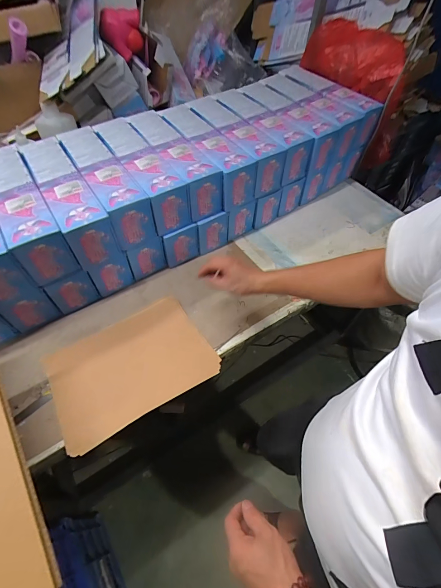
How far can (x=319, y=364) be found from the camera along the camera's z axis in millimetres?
1361

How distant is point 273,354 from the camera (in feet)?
4.51

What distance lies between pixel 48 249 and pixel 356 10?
3.757 ft

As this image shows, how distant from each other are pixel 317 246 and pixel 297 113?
36.3 cm

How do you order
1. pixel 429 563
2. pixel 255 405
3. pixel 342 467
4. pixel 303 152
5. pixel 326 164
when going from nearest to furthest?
1. pixel 429 563
2. pixel 342 467
3. pixel 303 152
4. pixel 326 164
5. pixel 255 405

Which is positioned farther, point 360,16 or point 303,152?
point 360,16

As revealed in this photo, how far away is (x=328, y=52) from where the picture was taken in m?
0.93

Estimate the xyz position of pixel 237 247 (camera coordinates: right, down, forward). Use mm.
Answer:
(48, -127, 813)

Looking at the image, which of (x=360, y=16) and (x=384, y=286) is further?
(x=360, y=16)

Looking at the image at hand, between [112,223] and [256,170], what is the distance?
0.35m

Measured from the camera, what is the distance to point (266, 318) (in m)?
0.68

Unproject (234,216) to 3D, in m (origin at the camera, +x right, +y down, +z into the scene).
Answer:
(0.035, -0.198, 0.758)

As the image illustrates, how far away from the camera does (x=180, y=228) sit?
693mm

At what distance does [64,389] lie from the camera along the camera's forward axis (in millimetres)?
581

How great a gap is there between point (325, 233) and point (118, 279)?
57.4cm

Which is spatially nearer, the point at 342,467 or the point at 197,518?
the point at 342,467

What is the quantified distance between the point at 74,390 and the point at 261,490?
843 mm

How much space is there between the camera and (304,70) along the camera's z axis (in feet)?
3.09

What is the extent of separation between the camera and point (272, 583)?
32.1 cm

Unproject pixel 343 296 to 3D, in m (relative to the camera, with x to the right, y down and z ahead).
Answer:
(0.189, 0.003, 0.456)

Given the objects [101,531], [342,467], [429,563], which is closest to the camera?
[429,563]

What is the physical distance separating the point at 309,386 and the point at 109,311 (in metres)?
0.99

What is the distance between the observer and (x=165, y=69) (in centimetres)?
95.0
